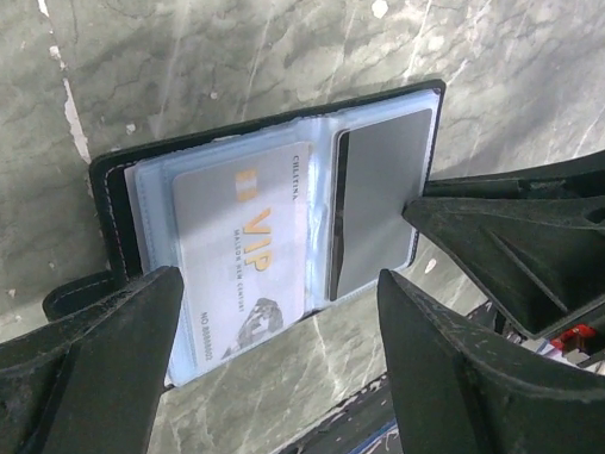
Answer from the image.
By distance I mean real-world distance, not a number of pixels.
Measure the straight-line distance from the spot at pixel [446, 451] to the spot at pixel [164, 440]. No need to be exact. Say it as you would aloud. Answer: Sixteen centimetres.
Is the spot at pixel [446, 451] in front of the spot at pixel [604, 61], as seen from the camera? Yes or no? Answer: Yes.
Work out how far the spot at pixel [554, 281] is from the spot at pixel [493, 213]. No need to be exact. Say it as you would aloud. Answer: Four centimetres.
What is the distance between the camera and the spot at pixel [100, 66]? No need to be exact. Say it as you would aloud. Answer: Thirteen centimetres.
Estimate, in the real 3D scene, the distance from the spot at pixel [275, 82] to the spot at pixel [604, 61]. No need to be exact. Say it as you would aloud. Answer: Twenty-seven centimetres.
